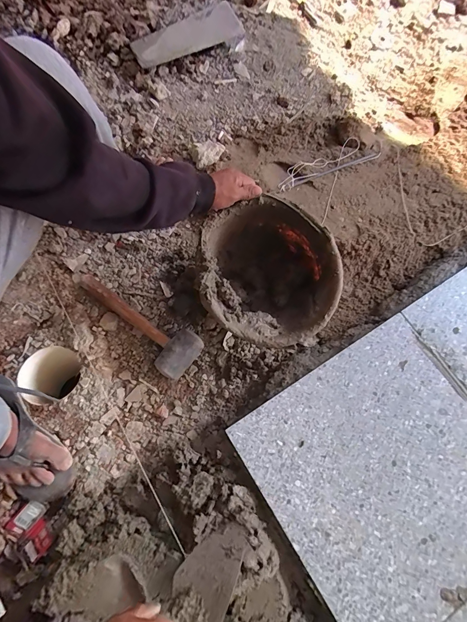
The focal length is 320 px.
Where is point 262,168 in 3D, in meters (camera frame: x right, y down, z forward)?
(0.070, -0.338, 0.766)

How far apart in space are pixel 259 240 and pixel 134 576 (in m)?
0.586

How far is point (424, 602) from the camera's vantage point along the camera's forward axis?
0.473 m

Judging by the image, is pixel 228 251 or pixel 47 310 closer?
pixel 228 251

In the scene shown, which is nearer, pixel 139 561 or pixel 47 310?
pixel 139 561

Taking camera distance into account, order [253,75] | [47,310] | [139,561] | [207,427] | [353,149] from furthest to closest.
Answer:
[253,75] > [353,149] > [47,310] > [207,427] > [139,561]

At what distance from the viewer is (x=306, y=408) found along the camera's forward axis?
1.818ft

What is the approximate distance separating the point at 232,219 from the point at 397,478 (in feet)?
1.675

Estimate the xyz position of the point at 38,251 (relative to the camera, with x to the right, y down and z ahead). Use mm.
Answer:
(-411, -125, 681)

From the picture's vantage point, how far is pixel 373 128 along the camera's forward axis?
86.1 centimetres

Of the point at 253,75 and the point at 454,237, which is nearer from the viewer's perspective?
the point at 454,237

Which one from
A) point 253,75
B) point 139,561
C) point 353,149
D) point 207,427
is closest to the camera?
point 139,561

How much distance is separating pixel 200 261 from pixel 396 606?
1.951ft

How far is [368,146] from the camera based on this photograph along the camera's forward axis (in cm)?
79.5

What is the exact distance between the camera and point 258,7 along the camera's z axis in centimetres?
95.8

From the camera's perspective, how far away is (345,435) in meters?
0.543

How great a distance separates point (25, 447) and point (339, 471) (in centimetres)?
50.4

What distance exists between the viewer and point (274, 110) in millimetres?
851

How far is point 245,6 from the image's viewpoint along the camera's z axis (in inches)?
37.77

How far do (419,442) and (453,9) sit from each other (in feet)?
4.001

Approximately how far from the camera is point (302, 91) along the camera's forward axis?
0.894 meters

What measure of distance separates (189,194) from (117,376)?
0.381 m

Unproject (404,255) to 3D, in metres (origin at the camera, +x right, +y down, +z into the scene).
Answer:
(0.369, -0.120, 0.697)
